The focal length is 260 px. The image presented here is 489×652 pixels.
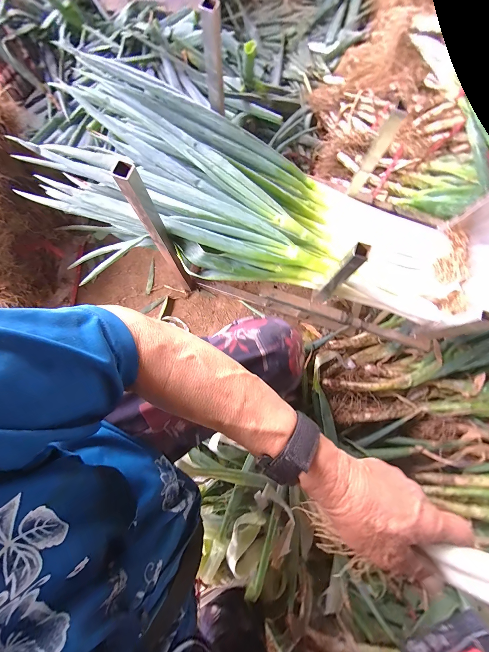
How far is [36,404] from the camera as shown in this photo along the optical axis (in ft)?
0.499

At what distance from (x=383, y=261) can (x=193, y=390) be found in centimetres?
59.8

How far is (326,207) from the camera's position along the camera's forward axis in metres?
0.624

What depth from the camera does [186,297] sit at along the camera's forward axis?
803 mm

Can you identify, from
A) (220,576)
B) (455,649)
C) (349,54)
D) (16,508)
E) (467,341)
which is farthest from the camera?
(349,54)

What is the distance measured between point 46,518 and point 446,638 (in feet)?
0.975

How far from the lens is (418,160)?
732mm

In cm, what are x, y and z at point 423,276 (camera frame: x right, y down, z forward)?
(41.8, -11.4, 60.6)

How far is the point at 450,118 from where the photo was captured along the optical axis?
0.711 metres

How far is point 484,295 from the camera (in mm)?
498

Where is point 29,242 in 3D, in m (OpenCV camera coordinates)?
(-0.576, -0.224, 0.696)

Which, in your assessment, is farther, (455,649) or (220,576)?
(220,576)

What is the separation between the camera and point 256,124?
795 mm

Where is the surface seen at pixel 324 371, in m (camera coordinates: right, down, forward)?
(0.231, 0.130, 0.746)

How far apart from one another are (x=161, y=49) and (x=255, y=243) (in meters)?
0.704

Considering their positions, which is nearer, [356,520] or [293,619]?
[356,520]

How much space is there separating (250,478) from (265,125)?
0.988m

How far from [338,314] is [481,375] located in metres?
0.433

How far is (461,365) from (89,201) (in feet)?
3.121

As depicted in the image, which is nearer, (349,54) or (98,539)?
(98,539)

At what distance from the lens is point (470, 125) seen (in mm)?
664

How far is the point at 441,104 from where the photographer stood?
2.333 ft

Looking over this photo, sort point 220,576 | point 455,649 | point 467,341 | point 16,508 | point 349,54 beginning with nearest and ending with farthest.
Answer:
1. point 16,508
2. point 455,649
3. point 220,576
4. point 467,341
5. point 349,54
